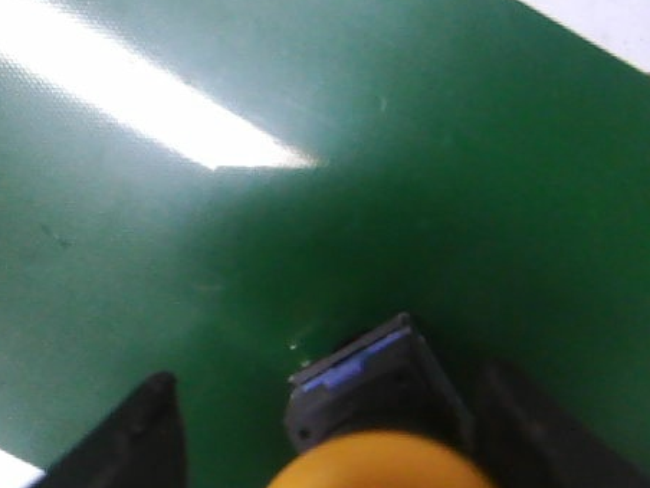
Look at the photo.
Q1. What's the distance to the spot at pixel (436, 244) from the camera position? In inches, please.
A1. 6.6

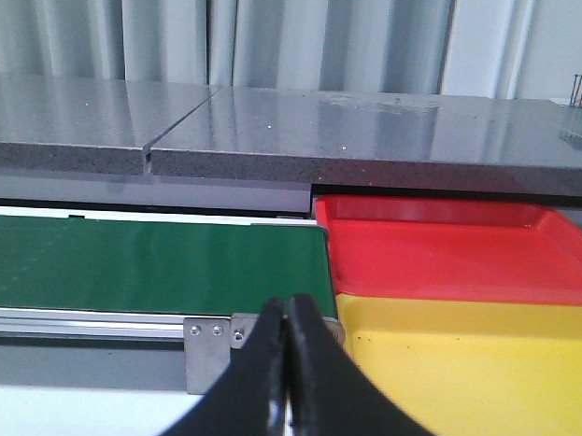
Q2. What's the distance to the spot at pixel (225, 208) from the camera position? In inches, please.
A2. 25.9

